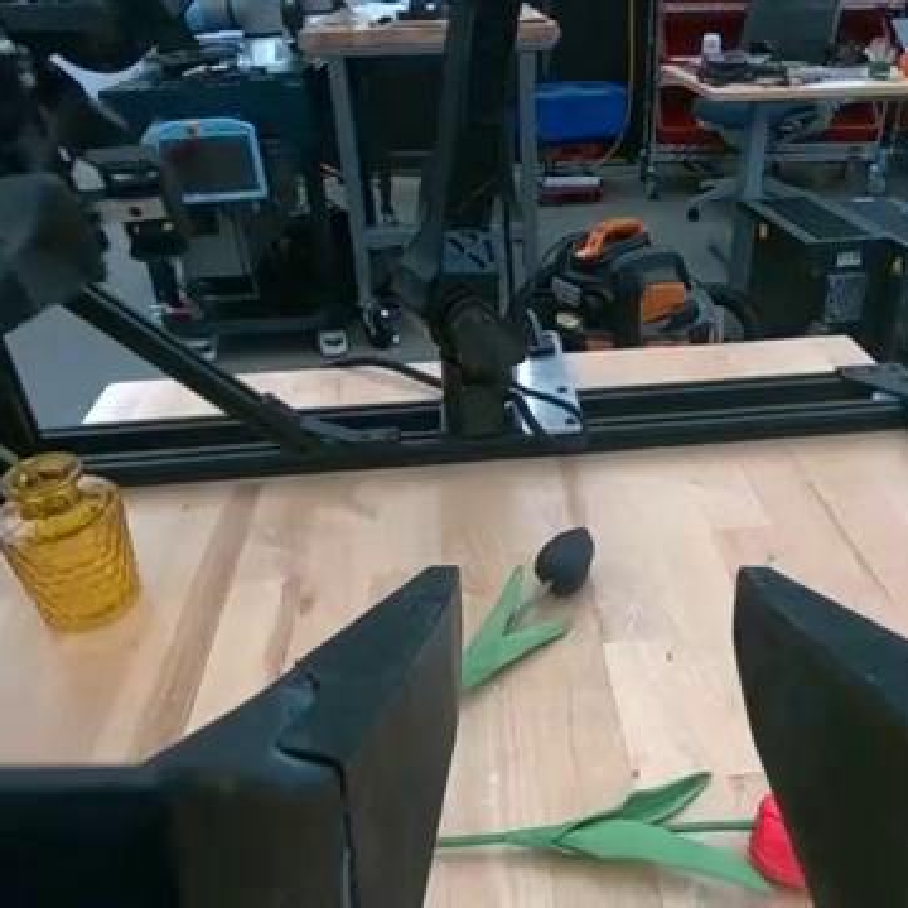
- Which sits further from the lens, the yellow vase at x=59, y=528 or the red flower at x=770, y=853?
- The yellow vase.
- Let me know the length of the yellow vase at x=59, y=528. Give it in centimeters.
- ~10.9 centimeters.
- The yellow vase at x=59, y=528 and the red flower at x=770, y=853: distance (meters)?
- ~0.423 meters.
